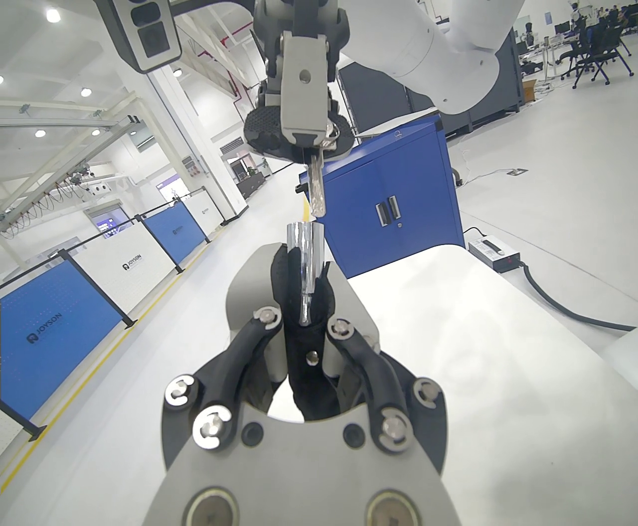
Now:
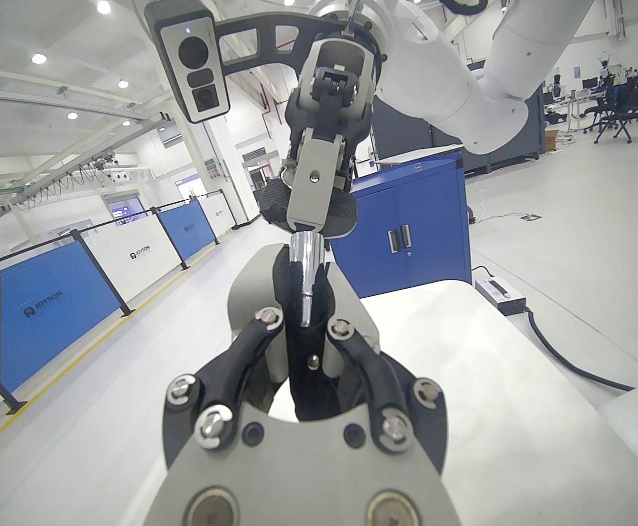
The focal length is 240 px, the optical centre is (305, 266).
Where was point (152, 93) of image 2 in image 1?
[117, 97]
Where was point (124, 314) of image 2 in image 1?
[127, 325]
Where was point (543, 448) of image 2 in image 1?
[549, 398]
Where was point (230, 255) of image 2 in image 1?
[223, 252]
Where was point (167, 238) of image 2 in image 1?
[157, 244]
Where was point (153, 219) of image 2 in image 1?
[140, 227]
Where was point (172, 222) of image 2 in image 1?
[159, 227]
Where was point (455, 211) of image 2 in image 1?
[440, 175]
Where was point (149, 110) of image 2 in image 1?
[116, 116]
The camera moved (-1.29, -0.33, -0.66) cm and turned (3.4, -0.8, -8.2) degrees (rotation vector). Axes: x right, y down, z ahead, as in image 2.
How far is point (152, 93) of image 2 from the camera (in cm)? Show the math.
Match in image 1: (117, 97)
Lens distortion: too large to triangulate
Depth ≈ 499.5 cm
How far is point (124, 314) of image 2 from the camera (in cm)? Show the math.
Match in image 1: (127, 325)
Lens distortion: small
Without the rotation = (127, 325) rotated by (-3.4, 0.8, 8.2) degrees = (122, 314)
Parallax in x = 122 - 124 = -2 px, too small to triangulate
Depth ≈ 292.6 cm
